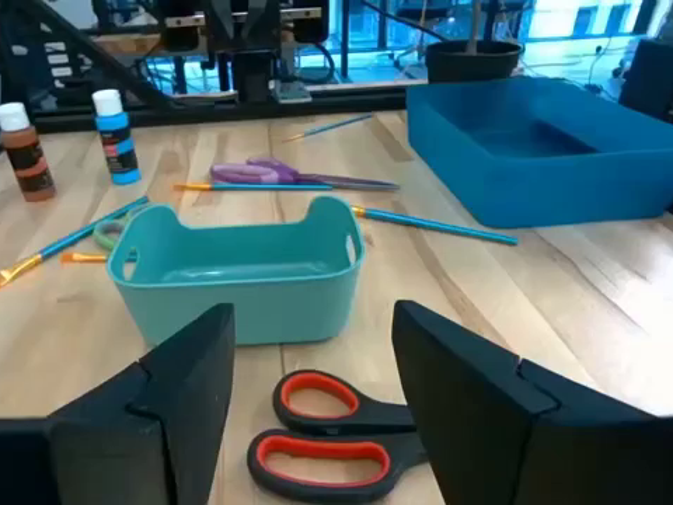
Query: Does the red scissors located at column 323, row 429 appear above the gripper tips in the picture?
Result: No.
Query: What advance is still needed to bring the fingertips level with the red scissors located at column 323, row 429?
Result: The red scissors located at column 323, row 429 is 8.6 cm ahead.
